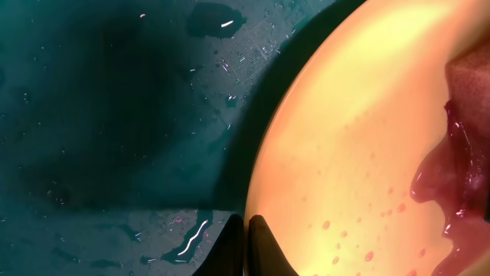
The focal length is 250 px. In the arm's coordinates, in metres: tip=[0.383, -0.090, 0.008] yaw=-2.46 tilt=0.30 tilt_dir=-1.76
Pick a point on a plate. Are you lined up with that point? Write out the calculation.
Plate: pixel (360, 131)
Going straight down, the gripper lands at: (237, 209)
Offset right in the picture: about 0.054 m
Offset up in the picture: about 0.032 m
Picture right, in the arm's axes = (cos(yaw), sin(yaw)) = (cos(-2.46), sin(-2.46)) = (-0.777, -0.630)
Picture up, in the arm's axes = (-sin(yaw), cos(yaw)) = (0.630, -0.777)
Move = offset right * picture right + offset up * picture up = 0.054 * (-0.777, -0.630) + 0.032 * (0.630, -0.777) = (-0.022, -0.059) m
Goal = tip + move = (0.383, -0.090) + (-0.022, -0.059) = (0.361, -0.149) m
Distance to move = sqrt((-0.022)^2 + (-0.059)^2) = 0.063 m
Lined up (within 0.02 m)? 0.063 >= 0.02, so no
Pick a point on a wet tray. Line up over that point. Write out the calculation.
Wet tray: pixel (115, 100)
Going straight down, the gripper lands at: (237, 209)
Offset right in the picture: about -0.043 m
Offset up in the picture: about 0.047 m
Picture right, in the arm's axes = (cos(yaw), sin(yaw)) = (cos(-2.46), sin(-2.46)) = (-0.777, -0.630)
Picture up, in the arm's axes = (-sin(yaw), cos(yaw)) = (0.630, -0.777)
Move = offset right * picture right + offset up * picture up = -0.043 * (-0.777, -0.630) + 0.047 * (0.630, -0.777) = (0.063, -0.009) m
Goal = tip + move = (0.383, -0.090) + (0.063, -0.009) = (0.446, -0.099) m
Distance to move = sqrt(0.063^2 + (-0.009)^2) = 0.064 m
Lined up to begin with (within 0.02 m)? 0.064 >= 0.02, so no
